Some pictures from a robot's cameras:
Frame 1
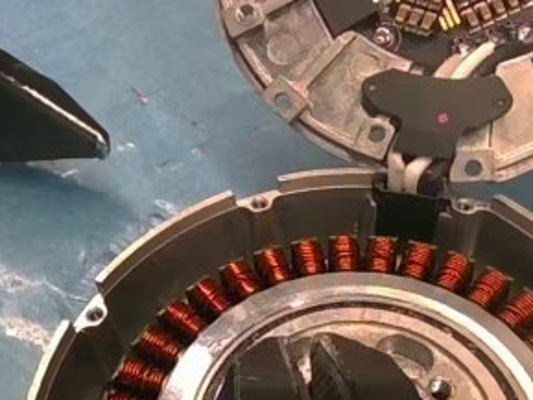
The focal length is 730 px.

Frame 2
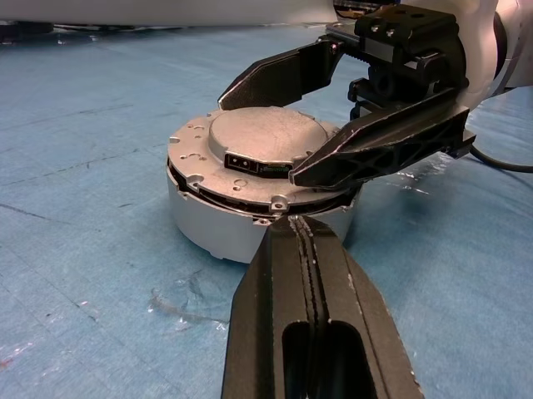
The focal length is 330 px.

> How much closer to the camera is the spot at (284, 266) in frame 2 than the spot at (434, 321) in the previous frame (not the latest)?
48 millimetres
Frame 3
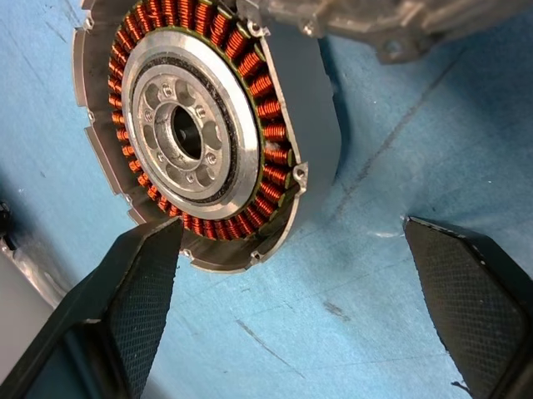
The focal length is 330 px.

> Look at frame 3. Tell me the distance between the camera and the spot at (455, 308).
77 millimetres
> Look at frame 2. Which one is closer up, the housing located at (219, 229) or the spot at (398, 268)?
the housing located at (219, 229)
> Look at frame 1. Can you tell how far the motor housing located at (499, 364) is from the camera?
111 millimetres
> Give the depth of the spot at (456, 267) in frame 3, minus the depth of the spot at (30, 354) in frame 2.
-29 millimetres
